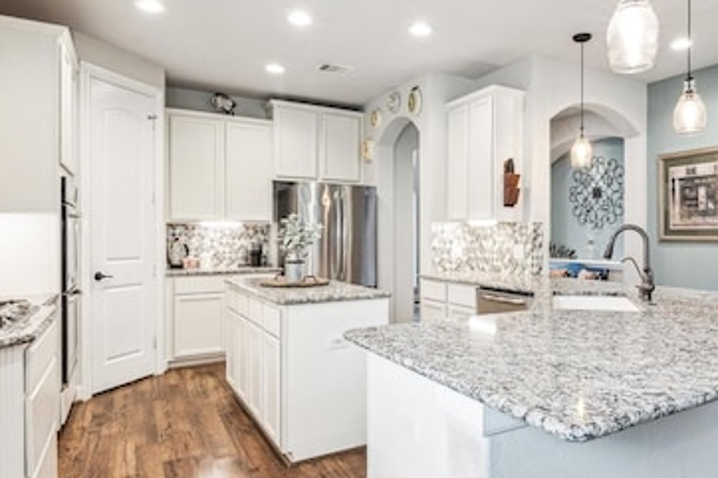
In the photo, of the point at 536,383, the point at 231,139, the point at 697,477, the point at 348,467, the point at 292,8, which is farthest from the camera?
the point at 231,139

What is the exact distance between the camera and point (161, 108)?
4.77 meters

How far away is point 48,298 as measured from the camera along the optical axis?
9.55ft

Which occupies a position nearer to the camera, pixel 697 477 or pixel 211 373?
pixel 697 477

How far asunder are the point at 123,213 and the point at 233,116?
1678 millimetres

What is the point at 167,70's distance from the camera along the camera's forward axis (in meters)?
4.97

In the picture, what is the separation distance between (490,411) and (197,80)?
4880 mm

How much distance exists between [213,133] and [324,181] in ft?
3.83

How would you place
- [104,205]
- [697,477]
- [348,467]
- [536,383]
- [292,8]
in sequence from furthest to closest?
[104,205], [292,8], [348,467], [697,477], [536,383]

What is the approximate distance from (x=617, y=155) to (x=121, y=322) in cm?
563

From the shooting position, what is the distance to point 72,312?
3.59 m

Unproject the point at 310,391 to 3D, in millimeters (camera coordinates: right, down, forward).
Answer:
(-235, 823, 2910)

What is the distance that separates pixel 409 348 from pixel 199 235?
4.61m

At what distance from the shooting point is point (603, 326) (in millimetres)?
1641

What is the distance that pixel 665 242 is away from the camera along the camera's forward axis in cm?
441

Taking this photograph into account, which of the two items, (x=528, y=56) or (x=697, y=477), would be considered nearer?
(x=697, y=477)

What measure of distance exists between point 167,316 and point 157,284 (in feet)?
1.39

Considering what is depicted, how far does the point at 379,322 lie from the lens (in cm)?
307

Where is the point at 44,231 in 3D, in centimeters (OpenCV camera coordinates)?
(-168, -5, 318)

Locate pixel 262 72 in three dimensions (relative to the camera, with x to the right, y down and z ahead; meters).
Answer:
(-0.82, -1.51, 4.91)

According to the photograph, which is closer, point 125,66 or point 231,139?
point 125,66

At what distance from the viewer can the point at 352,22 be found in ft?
11.8

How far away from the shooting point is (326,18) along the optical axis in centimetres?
356
